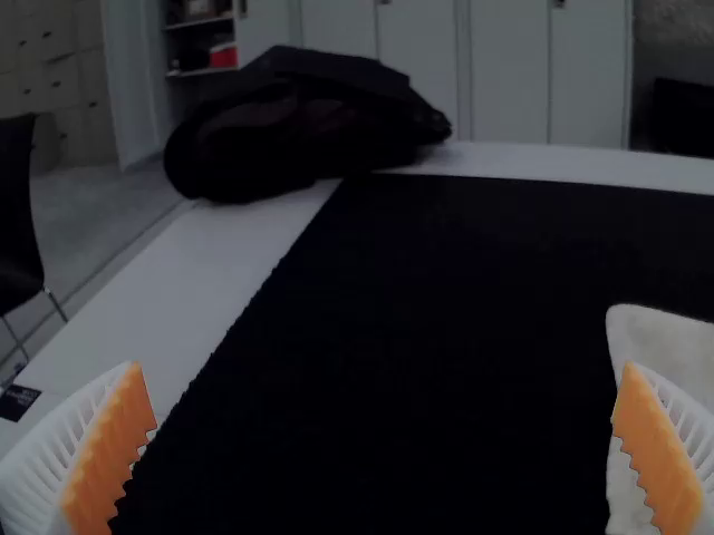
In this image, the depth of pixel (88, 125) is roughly 3.525 m.
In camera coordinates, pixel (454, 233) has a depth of 0.599 m.
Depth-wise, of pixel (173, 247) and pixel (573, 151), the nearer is pixel (173, 247).
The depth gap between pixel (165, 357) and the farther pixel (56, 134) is 3.174 m.
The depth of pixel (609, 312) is 0.464 m.
